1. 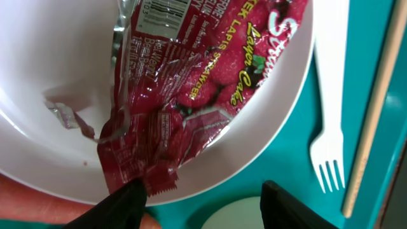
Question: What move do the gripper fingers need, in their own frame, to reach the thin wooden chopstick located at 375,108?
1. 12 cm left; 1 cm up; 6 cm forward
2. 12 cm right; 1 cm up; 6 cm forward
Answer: 2

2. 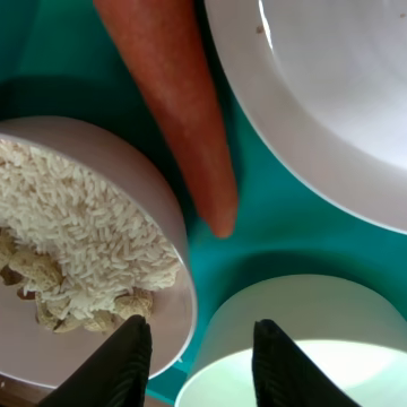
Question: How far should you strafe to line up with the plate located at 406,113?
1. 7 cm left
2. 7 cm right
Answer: 2

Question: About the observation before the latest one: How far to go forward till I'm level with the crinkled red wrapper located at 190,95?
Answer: 2 cm

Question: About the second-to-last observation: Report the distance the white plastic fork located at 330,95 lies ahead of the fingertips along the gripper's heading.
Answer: 5 cm

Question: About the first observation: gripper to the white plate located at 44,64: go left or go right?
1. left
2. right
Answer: 1

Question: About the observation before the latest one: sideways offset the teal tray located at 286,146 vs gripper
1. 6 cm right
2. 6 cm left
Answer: 1

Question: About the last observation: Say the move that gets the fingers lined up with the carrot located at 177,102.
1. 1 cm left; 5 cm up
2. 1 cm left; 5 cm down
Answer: 1

